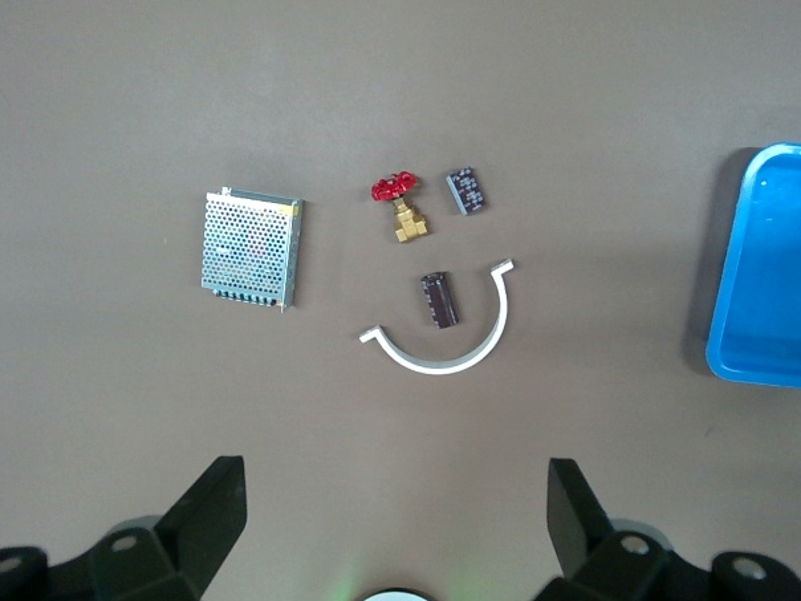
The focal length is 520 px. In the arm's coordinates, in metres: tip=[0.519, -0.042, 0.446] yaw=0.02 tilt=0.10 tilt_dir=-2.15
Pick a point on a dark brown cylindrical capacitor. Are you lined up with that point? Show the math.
Dark brown cylindrical capacitor: pixel (434, 283)
Where the gripper would land: (440, 282)
Offset right in the image: about -0.008 m
Offset up in the image: about -0.001 m
Image right, in the arm's axes = (cos(yaw), sin(yaw)) = (cos(0.02), sin(0.02)) = (1.000, 0.020)
Image up, in the arm's axes = (-sin(yaw), cos(yaw)) = (-0.020, 1.000)
Move = offset right * image right + offset up * image up = -0.008 * (1.000, 0.020) + (-0.001) * (-0.020, 1.000) = (-0.008, -0.001) m
New position = tip + move = (0.519, -0.042) + (-0.008, -0.001) = (0.511, -0.043) m
Length of the move = sqrt((-0.008)^2 + (-0.001)^2) = 0.008 m
Lined up (within 0.02 m)? 0.008 < 0.02, so yes
